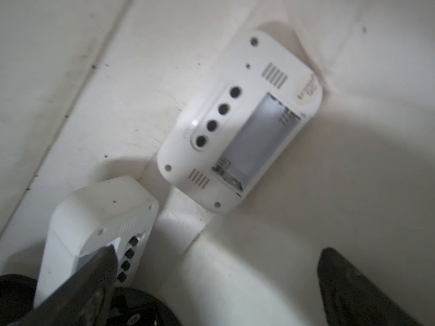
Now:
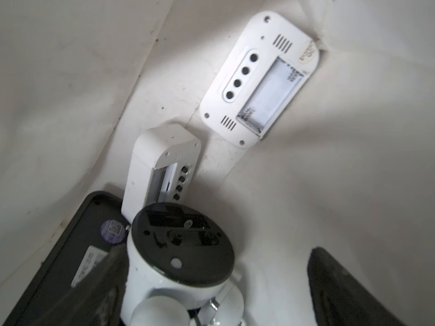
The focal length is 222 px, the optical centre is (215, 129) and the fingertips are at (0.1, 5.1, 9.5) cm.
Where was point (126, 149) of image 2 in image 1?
[43, 215]
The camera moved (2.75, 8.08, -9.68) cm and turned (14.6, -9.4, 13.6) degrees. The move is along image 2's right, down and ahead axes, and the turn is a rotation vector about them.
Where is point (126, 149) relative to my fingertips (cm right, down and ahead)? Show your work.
Match in image 1: (43, 215)
Lens distortion: small
Without the rotation = (43, 215) rotated by (-14.6, 9.4, -13.6) degrees = (105, 313)
Disparity in y = 313 − 149 = 164 px
Pixels from centre = 313 − 129 = 184 px
Depth = (focal length × move down − pixels from centre × move ahead) / disparity = (222 × 8.08 − 184 × (-9.68)) / 164 = (1793.76 − (-1781.12)) / 164 = 3574.88 / 164 = 21.8 cm
Right of the camera ≈ -8.7 cm
Down from the camera ≈ 1.8 cm
From the fingertips = (right, down, depth) − fingertips = (-8.7, 1.8, 21.8) − (0.1, 5.1, 9.5) = (-8.8, -3.3, 12.3) cm
Between the fingers? no
